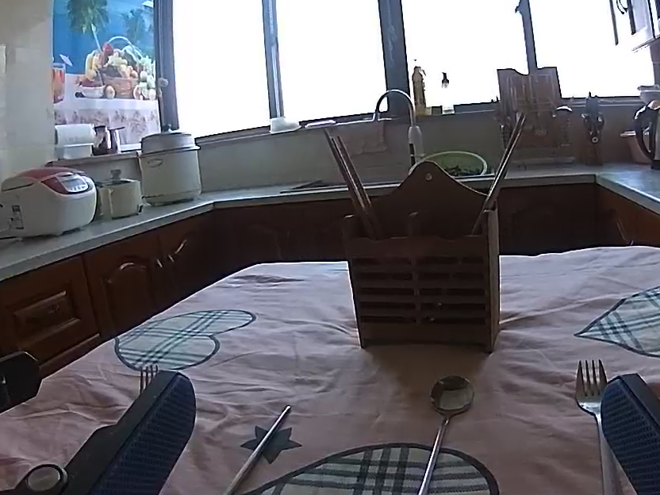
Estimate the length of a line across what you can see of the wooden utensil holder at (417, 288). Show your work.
True size ~ 15.0 cm
Edges: (351, 287), (499, 281)
Size in the image = sqrt((499 - 351)**2 + (287 - 281)**2) = 148 px
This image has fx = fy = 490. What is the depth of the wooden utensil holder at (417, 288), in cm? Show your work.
Depth = focal length * true size / size in the image = 490 * 15.0 / 148 = 49.7 cm
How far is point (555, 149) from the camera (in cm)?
192.1
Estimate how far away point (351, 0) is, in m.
2.310
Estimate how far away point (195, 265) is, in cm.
169.3
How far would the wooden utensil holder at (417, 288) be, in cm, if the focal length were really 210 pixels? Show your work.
Depth = focal length * true size / size in the image = 210 * 15.0 / 148 = 21.3 cm
